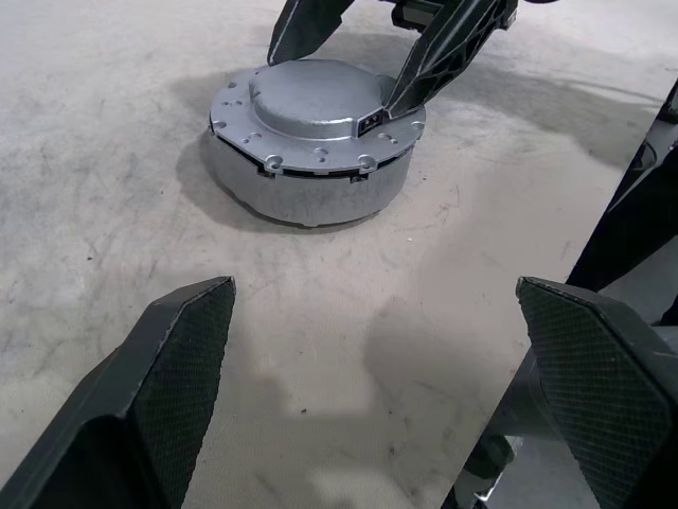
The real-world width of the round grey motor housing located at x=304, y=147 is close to 8.8 cm.
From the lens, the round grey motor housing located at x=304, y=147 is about 16.7 cm away.
